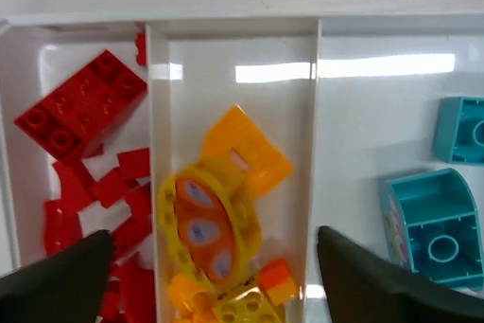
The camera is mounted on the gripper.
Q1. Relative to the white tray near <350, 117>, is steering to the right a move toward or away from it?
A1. toward

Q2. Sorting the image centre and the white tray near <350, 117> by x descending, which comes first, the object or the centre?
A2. the object

